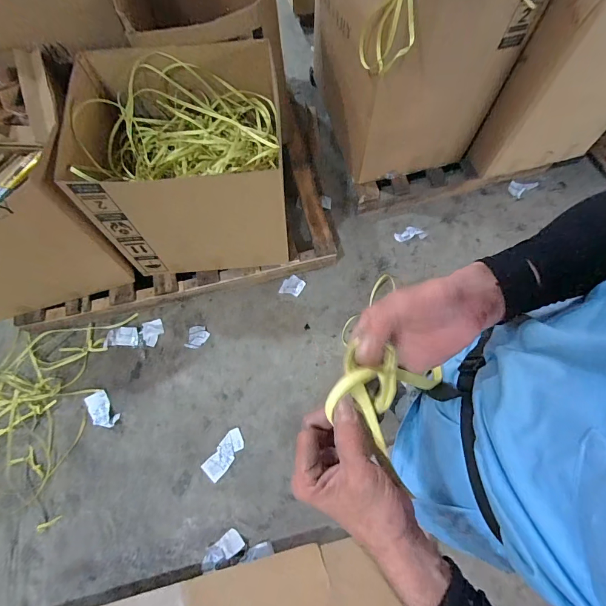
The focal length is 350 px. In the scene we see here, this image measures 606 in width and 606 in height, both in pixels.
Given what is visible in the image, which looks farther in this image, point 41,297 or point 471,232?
point 471,232

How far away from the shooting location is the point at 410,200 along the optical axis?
5.519 feet

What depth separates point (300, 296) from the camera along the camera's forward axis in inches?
60.43

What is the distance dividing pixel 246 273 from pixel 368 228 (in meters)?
0.605

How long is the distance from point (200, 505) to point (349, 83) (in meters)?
1.751

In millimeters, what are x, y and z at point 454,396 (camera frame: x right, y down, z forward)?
(163, 100, 380)

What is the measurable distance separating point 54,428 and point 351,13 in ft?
6.122

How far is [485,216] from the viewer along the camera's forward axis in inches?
67.48

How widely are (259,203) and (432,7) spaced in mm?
759

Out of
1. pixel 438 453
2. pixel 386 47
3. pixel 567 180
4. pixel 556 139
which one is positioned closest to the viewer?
pixel 438 453

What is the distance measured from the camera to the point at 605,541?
0.647 feet

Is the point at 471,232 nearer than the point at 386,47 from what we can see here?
No

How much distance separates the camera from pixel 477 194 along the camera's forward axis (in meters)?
1.727

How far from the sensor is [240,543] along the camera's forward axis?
1.179 meters

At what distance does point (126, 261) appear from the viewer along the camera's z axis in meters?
1.320

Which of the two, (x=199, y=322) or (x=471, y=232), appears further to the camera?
(x=471, y=232)

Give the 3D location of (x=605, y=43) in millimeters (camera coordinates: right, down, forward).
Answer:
(1004, -861, 1167)

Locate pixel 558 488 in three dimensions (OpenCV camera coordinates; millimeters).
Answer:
(177, 129, 244)

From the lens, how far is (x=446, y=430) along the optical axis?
38.5cm

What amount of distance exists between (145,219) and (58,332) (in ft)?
2.328

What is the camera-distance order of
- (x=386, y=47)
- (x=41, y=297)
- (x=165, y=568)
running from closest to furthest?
1. (x=386, y=47)
2. (x=165, y=568)
3. (x=41, y=297)

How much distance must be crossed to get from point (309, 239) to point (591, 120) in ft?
4.302

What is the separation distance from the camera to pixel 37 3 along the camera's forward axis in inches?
42.86
